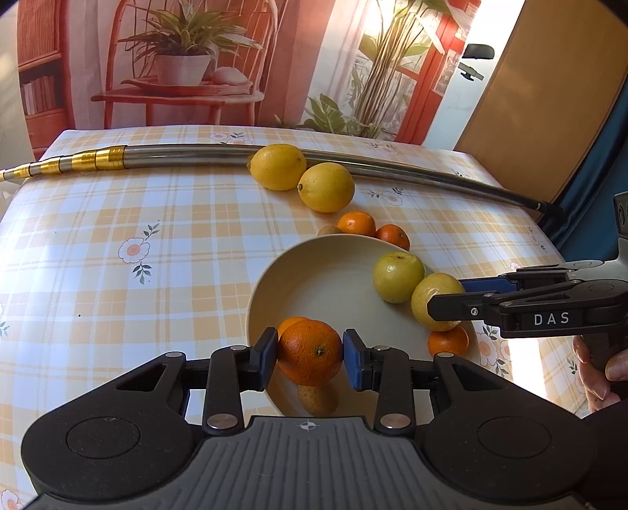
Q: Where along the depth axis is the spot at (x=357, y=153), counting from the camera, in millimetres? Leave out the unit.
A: 457
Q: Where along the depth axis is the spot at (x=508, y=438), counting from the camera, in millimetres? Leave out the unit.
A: 45
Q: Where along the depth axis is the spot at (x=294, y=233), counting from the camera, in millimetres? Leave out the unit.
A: 297
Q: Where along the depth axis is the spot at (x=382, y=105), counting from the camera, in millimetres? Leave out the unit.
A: 709
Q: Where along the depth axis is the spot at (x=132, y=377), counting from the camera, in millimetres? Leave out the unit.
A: 75
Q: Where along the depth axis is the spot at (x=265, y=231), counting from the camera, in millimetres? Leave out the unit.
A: 289
